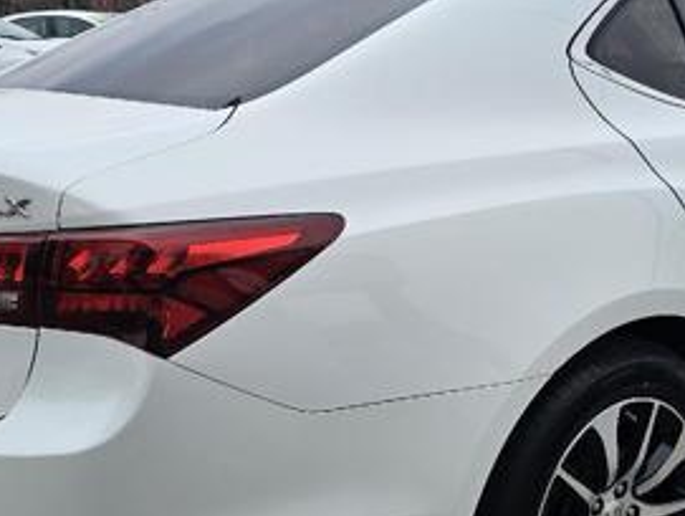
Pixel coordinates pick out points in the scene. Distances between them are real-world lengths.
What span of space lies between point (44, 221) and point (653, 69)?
1326mm

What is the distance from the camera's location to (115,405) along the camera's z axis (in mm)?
1776

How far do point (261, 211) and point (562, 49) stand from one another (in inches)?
32.1

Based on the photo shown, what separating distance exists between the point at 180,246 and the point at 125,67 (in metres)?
0.96

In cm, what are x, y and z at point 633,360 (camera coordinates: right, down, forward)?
(57, 20, 221)

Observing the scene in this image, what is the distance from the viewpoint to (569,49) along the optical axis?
2.32 metres

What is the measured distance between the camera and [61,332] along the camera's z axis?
1.82 m

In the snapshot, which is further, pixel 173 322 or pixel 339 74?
pixel 339 74

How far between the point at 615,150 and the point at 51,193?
3.53 feet

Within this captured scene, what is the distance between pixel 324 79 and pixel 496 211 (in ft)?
1.26

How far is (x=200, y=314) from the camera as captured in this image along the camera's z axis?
5.82ft

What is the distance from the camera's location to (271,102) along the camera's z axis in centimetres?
203

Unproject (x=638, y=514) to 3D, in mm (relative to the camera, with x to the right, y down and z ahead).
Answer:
(615, 534, 2320)

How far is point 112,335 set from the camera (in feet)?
5.86

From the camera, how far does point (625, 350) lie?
2.22 m

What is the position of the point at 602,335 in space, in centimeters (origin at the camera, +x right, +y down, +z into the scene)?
(50, 15, 214)

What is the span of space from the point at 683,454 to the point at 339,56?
1.09m

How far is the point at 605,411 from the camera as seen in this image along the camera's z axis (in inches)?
86.1

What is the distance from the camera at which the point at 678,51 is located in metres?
2.51
